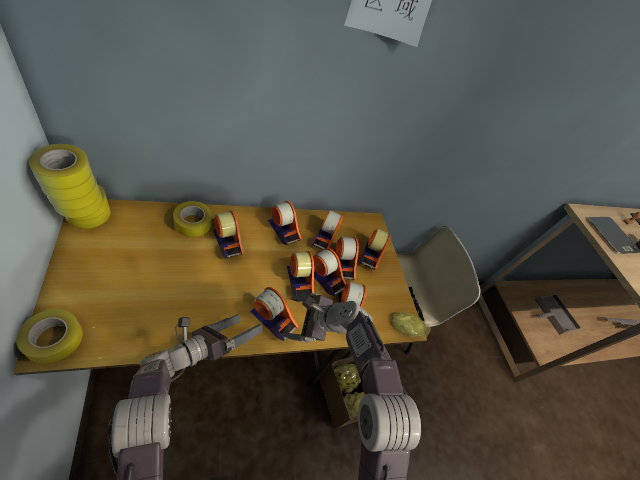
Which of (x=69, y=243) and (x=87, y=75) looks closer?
(x=87, y=75)

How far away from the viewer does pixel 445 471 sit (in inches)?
65.99

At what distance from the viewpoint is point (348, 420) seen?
1.505 meters

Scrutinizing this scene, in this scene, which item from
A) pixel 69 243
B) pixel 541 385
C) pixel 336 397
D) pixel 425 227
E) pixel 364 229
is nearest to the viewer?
pixel 69 243

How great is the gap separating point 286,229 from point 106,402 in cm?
107.4

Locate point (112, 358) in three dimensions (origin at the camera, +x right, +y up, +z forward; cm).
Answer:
(-56.1, -32.1, 94.1)

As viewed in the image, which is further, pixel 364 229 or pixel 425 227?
pixel 425 227

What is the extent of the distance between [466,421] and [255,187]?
1.642 meters

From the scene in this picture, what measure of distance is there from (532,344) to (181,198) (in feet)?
6.737

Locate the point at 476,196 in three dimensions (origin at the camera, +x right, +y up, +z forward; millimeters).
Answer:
(724, 201, 1609)

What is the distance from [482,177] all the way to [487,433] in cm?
135.4

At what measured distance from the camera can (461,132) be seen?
127.6 centimetres

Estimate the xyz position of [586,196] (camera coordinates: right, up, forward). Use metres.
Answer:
(1.356, 0.221, 1.770)

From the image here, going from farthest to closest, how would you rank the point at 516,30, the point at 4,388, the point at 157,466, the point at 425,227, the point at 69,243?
the point at 425,227 → the point at 69,243 → the point at 516,30 → the point at 4,388 → the point at 157,466

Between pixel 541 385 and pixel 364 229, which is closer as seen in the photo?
pixel 364 229

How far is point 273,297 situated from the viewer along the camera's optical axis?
1056 millimetres

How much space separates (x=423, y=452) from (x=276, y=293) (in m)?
1.256

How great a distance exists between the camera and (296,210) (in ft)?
4.766

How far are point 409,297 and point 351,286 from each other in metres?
0.306

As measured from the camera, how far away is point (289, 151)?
1211 mm

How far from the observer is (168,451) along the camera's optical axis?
1435 millimetres

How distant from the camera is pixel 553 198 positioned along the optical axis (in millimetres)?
1733

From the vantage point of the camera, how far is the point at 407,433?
1.891ft
